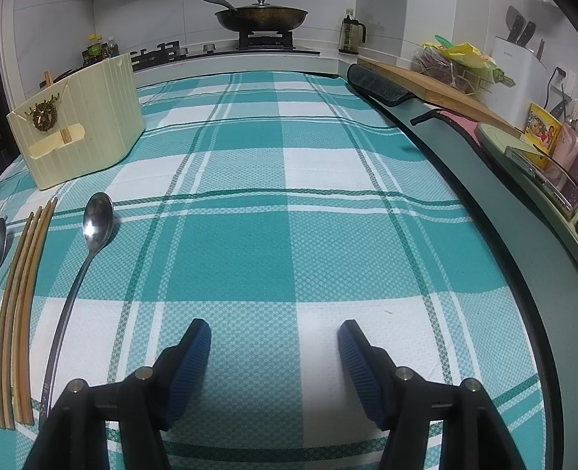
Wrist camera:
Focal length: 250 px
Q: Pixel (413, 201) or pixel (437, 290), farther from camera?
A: pixel (413, 201)
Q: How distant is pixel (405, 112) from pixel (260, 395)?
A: 35.6 cm
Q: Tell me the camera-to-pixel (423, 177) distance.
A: 23.0 cm
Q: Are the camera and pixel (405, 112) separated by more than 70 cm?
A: no
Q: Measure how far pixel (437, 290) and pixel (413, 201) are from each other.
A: 9.0 cm
